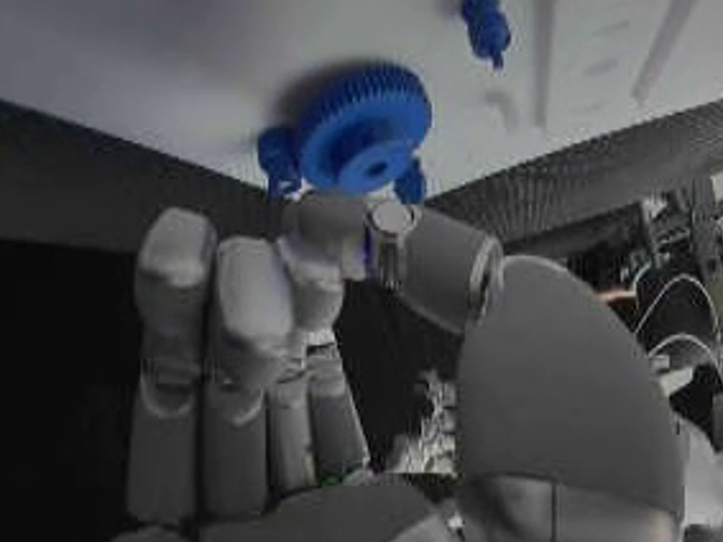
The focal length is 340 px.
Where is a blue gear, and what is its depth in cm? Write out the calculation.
Location: (364, 134)
Opposite edges: (300, 162), (428, 98)
Span in pixels = sqrt((428 - 300)^2 + (162 - 98)^2) = 143 px
True span: about 5.6 cm
Depth = focal length * true span / span in pixels = 340 * 5.6 / 143 = 13.3 cm
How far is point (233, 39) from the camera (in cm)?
9.3
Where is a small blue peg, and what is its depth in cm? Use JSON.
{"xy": [486, 21], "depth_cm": 9.3}
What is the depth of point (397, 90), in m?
0.119
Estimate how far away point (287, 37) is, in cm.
9.9
